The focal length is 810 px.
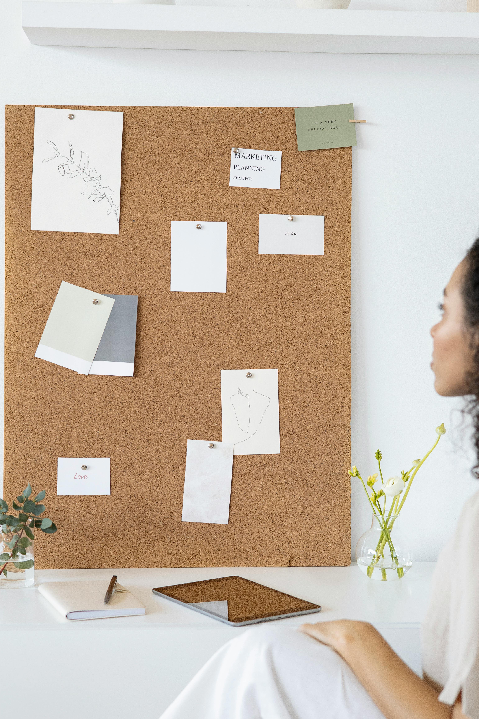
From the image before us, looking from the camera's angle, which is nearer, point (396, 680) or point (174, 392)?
point (396, 680)

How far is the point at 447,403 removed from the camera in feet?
4.96

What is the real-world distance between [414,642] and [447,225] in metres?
0.75

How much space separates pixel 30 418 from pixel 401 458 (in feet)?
2.23

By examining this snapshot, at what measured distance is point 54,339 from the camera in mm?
1437

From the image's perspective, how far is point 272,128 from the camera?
1.45 m

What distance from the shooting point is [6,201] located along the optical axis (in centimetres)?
143

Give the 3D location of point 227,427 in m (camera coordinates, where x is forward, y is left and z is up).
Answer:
(1.46, 0.02, -0.12)

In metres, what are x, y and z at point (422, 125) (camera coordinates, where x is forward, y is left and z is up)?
(1.49, -0.34, 0.43)

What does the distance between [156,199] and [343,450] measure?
0.56m

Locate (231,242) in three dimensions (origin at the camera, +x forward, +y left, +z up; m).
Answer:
(1.46, 0.01, 0.21)

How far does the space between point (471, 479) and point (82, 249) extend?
84 centimetres

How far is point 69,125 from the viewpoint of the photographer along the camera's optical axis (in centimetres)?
144

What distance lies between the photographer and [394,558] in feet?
4.60

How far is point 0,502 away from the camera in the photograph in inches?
52.0

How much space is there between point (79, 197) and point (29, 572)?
25.6 inches

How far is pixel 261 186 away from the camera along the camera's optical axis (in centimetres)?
145

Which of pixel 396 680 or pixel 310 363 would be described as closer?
pixel 396 680

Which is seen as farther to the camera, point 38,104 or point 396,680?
point 38,104

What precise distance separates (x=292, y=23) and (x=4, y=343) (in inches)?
29.1

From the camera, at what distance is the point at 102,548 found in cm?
144
